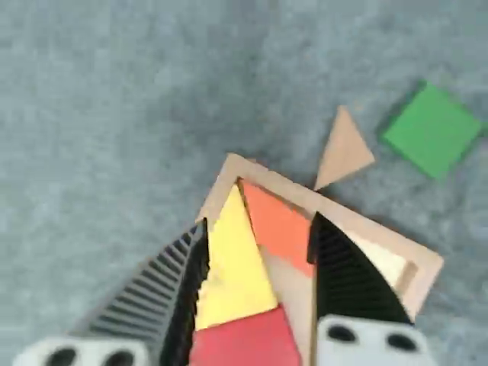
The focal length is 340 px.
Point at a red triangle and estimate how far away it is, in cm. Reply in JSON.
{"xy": [280, 228], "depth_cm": 17.4}
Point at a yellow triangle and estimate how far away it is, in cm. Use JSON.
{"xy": [236, 291], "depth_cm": 17.8}
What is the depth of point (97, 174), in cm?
19.4
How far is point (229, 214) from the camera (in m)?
0.18
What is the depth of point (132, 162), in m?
0.19
